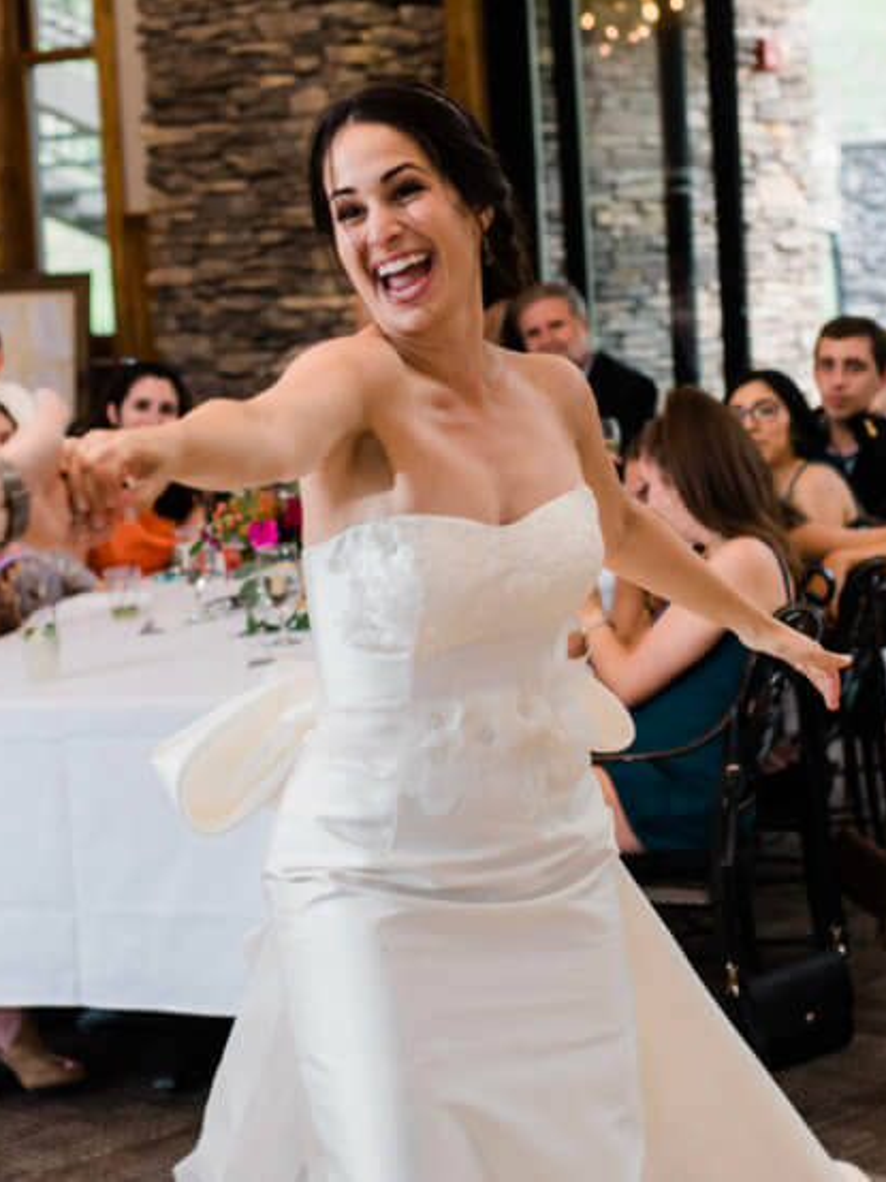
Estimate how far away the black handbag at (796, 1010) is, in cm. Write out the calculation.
Edges: (797, 951), (797, 1065)
Actual size: about 22.0 cm
Size in the image = 1065 - 951 = 114 px
Focal length: about 2270 px
Distance = focal length * actual size / size in the image = 2270 * 22.0 / 114 = 438.1 cm
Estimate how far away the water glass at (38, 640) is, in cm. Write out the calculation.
Edges: (38, 611), (46, 680)
Actual size: about 13.4 cm
Size in the image = sqrt((46 - 38)^2 + (680 - 611)^2) = 69 px
Distance = focal length * actual size / size in the image = 2270 * 13.4 / 69 = 440.8 cm
